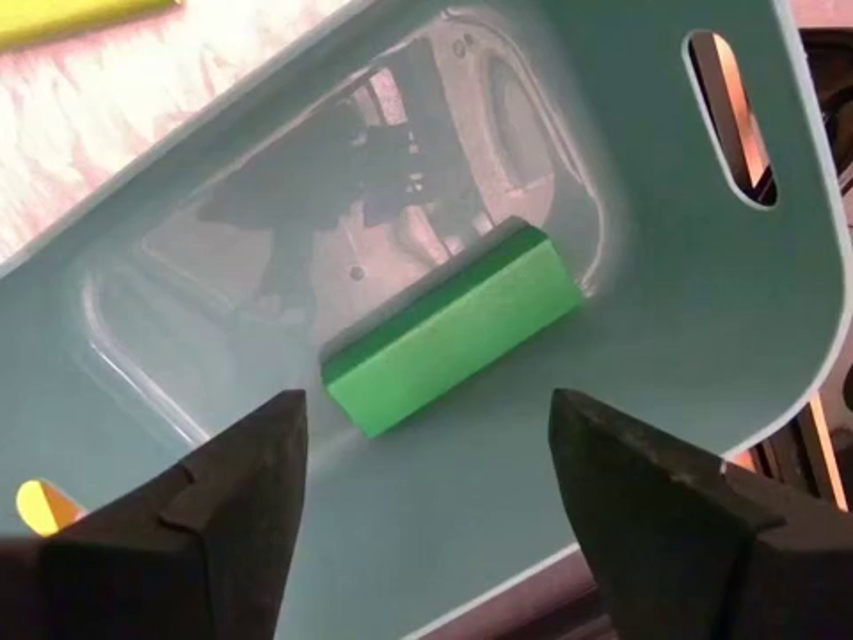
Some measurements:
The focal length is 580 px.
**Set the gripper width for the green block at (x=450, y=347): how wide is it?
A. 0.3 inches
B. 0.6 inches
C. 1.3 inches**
C

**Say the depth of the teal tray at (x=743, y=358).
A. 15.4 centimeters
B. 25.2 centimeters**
A

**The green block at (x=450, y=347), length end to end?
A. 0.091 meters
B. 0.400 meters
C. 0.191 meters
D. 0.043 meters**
A

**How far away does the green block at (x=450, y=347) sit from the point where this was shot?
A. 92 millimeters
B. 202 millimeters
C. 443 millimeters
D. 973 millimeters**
B

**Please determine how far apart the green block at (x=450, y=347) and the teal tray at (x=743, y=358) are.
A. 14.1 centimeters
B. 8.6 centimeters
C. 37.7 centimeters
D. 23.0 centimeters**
B

